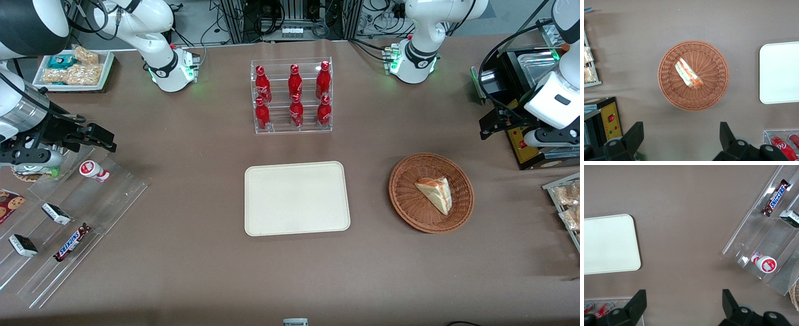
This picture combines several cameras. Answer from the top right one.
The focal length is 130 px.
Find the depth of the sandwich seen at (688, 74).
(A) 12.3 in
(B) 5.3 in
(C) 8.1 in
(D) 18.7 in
D
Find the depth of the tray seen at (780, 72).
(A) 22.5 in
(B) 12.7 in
A
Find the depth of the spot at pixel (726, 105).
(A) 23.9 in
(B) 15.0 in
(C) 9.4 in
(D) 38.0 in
A
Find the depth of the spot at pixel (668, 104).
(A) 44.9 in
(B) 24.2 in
B
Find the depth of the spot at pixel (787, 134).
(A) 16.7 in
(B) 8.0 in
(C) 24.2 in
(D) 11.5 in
C
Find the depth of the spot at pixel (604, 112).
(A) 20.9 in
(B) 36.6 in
A
